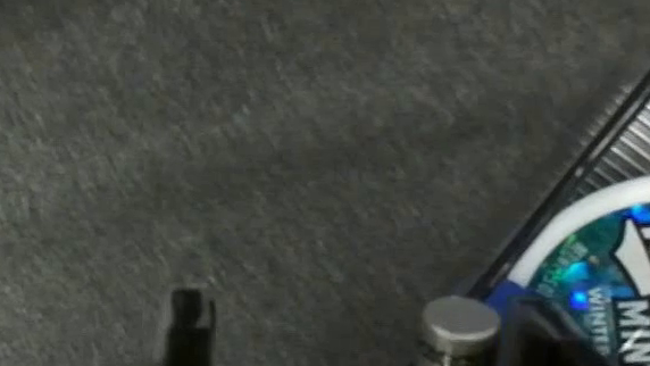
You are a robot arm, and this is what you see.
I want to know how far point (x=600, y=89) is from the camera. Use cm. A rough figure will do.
About 23 cm from the camera.

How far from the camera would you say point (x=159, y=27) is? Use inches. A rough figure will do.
Close to 9 in.

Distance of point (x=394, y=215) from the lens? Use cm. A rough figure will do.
About 23 cm.

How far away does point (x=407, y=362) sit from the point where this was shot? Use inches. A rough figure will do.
The camera is 9 in from point (x=407, y=362).

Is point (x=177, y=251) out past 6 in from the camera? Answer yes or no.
yes

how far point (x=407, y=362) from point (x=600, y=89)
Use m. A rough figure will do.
Looks like 0.09 m.

